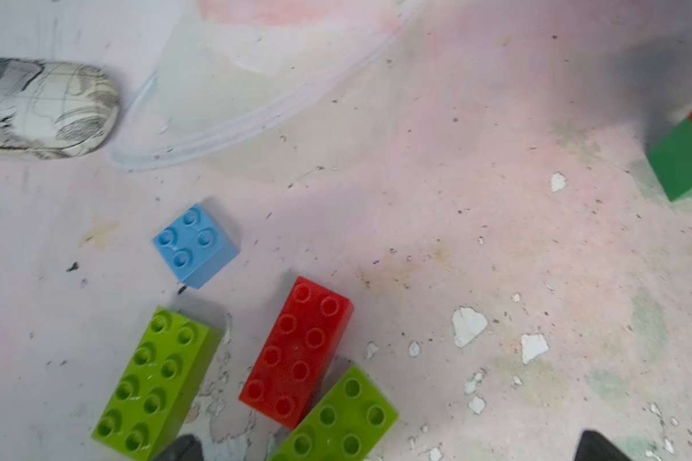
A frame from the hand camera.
How far from the tips of my gripper is the lime green brick at pixel (140, 422)?
About 6.2 inches.
whats the distance gripper tips -> the green square brick at pixel (336, 436)
That's about 3.8 inches.
How far are the pincers' tips from the light-blue brick at pixel (194, 245)?
Close to 6.5 inches.
